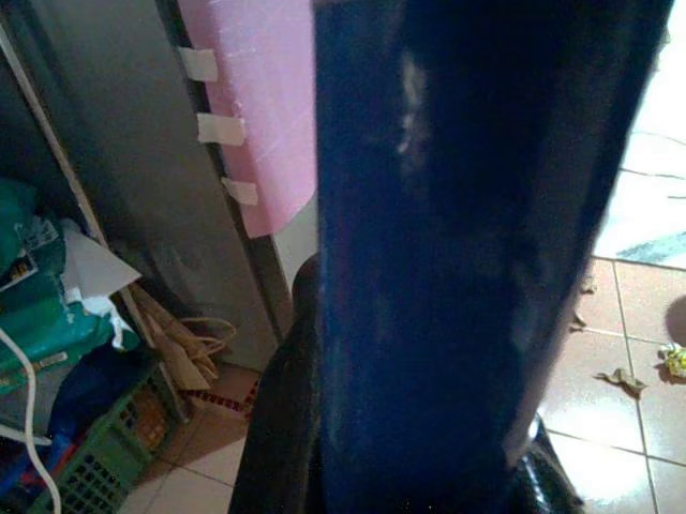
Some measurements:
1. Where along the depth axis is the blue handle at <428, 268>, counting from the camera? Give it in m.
0.049
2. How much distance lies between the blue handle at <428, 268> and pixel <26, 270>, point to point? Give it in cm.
72.2
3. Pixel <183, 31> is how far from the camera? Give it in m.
0.485
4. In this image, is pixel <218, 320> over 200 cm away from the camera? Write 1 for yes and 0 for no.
0
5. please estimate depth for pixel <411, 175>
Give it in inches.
1.8
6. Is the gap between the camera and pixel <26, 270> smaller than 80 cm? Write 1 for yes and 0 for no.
1
